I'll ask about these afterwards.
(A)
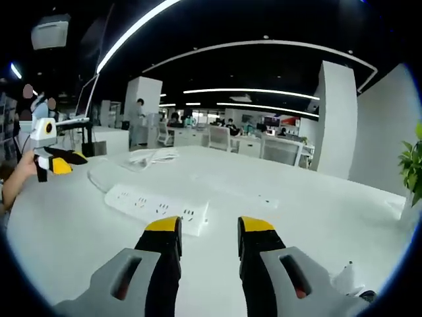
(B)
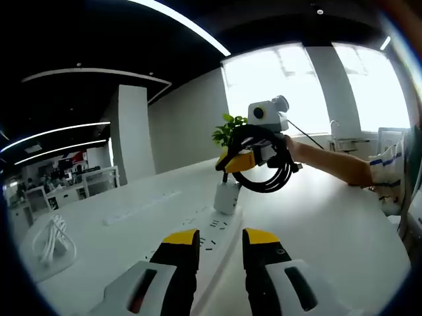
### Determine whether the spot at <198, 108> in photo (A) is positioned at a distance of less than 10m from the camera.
yes

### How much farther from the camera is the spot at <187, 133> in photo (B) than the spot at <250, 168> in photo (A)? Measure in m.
2.3

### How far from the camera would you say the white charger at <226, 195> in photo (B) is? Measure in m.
0.2

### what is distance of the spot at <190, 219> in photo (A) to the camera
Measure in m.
0.2

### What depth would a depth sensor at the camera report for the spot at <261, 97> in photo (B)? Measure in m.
2.1

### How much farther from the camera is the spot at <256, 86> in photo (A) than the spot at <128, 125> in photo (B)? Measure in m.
1.8

